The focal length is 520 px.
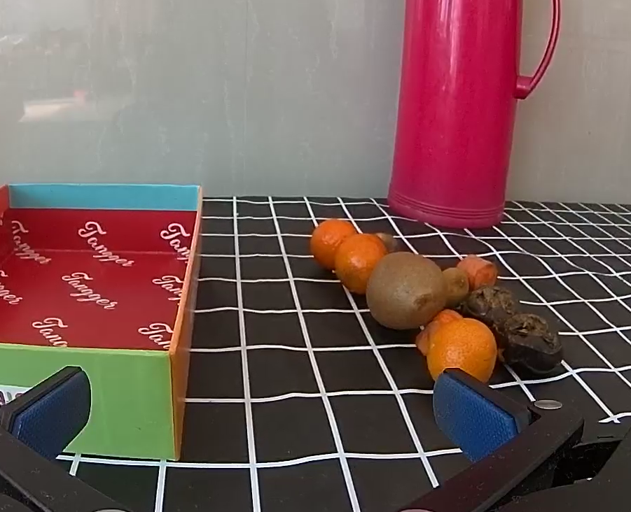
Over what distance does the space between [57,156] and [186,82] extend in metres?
0.180

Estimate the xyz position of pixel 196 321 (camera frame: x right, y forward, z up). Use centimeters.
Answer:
(-7.5, 32.5, -4.2)

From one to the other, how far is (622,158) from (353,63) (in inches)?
17.29

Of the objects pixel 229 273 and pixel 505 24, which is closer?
pixel 229 273

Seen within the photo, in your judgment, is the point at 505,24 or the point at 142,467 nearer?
the point at 142,467

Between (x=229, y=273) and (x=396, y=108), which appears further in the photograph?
(x=396, y=108)

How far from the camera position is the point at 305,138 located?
23.82 inches

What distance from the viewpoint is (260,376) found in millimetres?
276

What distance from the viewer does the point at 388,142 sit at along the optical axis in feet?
2.041

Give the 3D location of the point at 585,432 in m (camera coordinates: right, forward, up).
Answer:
(0.054, 0.089, -0.034)

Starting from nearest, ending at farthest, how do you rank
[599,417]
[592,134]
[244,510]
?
[244,510], [599,417], [592,134]

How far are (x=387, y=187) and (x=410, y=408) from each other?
1.375 ft

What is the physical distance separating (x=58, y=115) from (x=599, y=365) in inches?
23.35

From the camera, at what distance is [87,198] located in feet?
1.277

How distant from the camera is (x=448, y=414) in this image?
129 mm

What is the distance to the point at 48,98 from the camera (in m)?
0.535

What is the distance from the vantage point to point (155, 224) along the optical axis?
0.405m

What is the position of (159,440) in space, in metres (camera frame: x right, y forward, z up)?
(-0.064, 0.204, -0.078)

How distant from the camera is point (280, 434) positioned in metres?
0.235

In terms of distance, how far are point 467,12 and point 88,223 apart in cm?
40.4

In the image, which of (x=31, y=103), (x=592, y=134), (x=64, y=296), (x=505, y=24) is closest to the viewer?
(x=64, y=296)

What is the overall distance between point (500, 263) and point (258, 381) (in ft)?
0.894

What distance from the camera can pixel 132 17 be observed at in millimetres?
520
